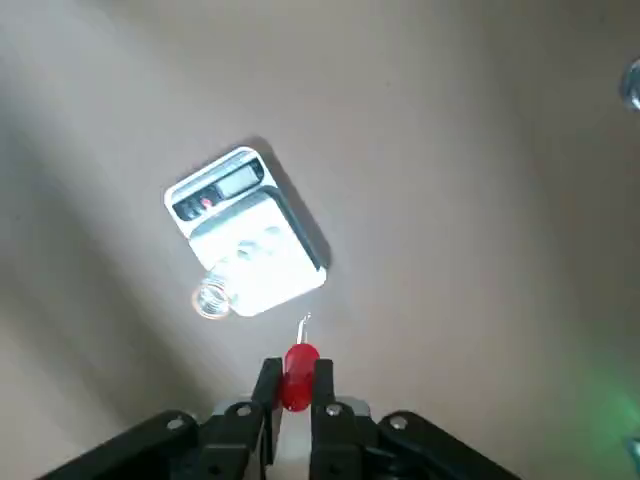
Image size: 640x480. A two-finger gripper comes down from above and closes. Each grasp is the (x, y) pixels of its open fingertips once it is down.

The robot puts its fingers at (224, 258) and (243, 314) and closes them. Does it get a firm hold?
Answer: Yes

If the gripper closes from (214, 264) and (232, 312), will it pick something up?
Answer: Yes

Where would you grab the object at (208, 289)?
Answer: [[199, 272], [243, 305]]

